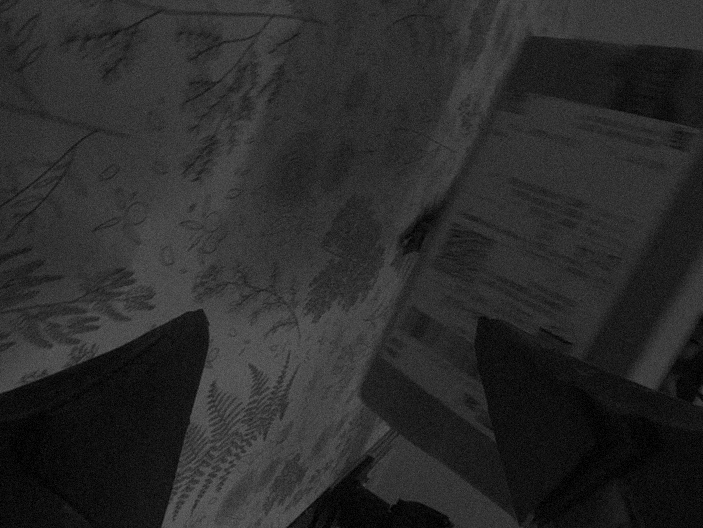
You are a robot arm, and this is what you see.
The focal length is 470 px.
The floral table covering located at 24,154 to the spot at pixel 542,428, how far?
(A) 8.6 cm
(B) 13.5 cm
(B) 13.5 cm
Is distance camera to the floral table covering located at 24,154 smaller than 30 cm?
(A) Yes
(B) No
(A) Yes
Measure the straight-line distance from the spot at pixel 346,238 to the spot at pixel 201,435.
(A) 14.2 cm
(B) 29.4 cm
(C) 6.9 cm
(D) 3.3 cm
(A) 14.2 cm
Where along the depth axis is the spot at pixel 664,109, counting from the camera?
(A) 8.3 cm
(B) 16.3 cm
(B) 16.3 cm
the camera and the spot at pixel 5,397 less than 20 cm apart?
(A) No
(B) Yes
(B) Yes
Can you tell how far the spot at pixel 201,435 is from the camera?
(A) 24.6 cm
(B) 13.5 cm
(A) 24.6 cm
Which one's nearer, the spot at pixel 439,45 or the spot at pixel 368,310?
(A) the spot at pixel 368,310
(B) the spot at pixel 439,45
(B) the spot at pixel 439,45
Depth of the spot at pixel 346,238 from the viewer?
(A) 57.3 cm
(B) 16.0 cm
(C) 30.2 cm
(C) 30.2 cm
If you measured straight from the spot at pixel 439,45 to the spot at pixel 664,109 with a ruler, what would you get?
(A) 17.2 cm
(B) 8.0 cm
(A) 17.2 cm
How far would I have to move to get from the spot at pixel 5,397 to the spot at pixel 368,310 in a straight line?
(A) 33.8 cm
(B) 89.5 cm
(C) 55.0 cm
(A) 33.8 cm
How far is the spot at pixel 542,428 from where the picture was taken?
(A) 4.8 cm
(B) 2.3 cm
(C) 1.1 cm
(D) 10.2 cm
(D) 10.2 cm
